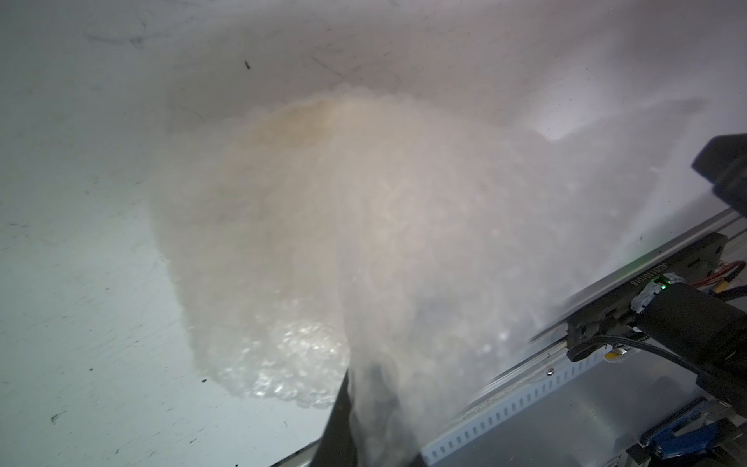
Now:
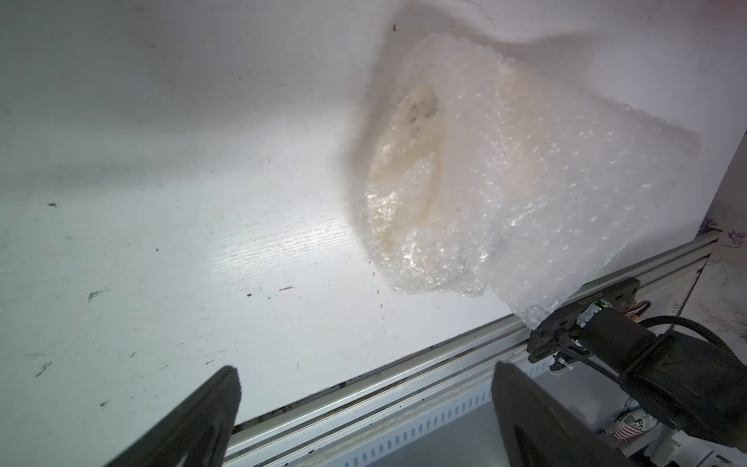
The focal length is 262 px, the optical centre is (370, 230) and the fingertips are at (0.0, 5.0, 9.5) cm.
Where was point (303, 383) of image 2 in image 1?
[299, 435]
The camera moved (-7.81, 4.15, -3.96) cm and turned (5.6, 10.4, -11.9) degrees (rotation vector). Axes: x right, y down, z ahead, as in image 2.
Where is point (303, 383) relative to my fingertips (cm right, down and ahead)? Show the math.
Match in image 1: (299, 435)
Lens distortion: small
With the camera's turn undone = (299, 435) rotated by (-5.6, -10.4, 11.9) degrees = (183, 473)
Shift in x = 183 - 303 = -120 px
Pixels from centre = 183 - 370 = -187 px
Depth = (focal length * move right - pixels from centre * move ahead) / shift = (262 * (-7.81) - (-187) * (-3.96)) / (-120) = (-2046.22 - 740.52) / (-120) = -2786.74 / (-120) = 23.2 cm
Right of the camera ~ -5.9 cm
Down from the camera ~ 12.8 cm
From the fingertips = (right, down, depth) - fingertips = (-5.9, 12.8, 23.2) - (0.0, 5.0, 9.5) = (-5.9, 7.8, 13.7) cm
Between the fingers? no
